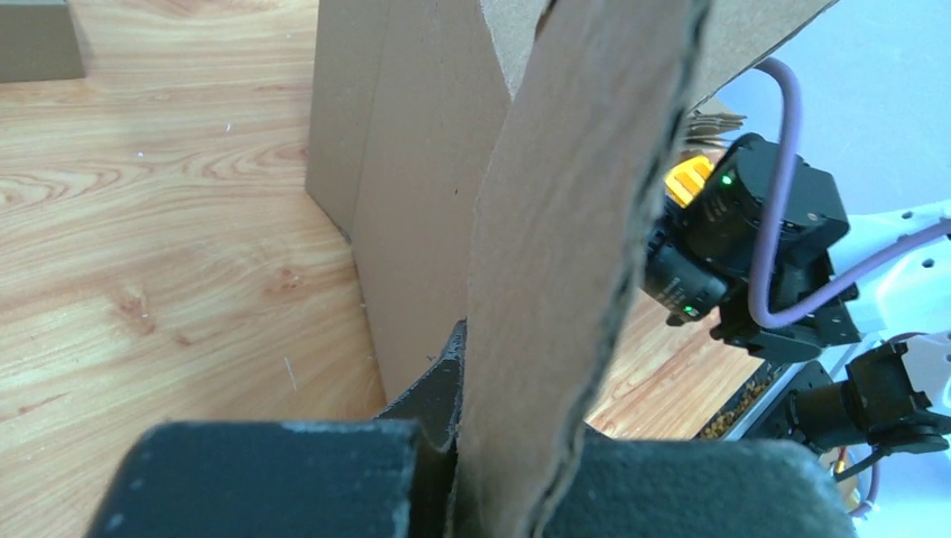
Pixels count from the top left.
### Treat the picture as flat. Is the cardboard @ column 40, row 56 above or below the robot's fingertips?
above

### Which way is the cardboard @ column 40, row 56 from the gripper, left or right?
left

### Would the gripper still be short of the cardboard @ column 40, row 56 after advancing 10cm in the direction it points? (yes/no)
yes

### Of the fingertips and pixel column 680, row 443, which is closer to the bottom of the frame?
pixel column 680, row 443

